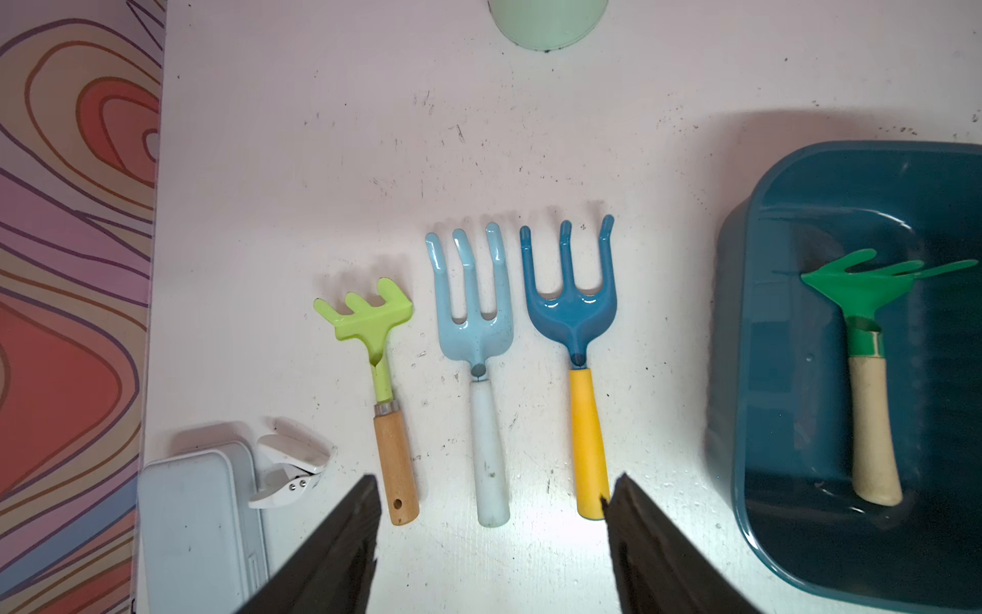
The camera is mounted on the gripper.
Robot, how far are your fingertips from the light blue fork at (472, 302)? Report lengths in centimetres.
20.0
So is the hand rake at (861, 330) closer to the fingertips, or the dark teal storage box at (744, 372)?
dark teal storage box
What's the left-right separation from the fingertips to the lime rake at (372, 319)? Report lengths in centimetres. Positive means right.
-10.0
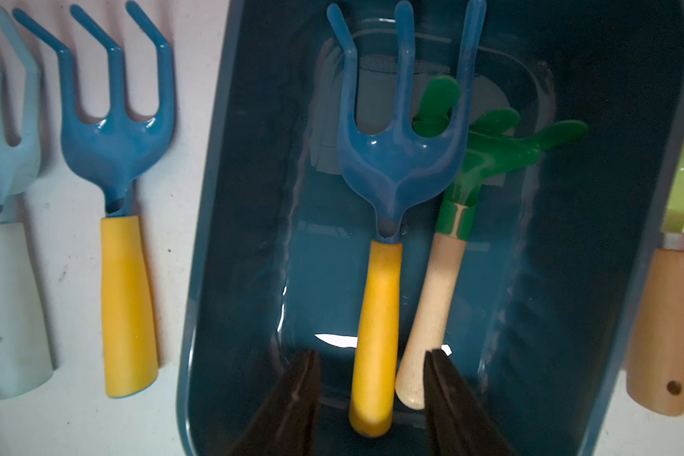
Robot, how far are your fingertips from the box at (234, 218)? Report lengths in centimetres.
8.8
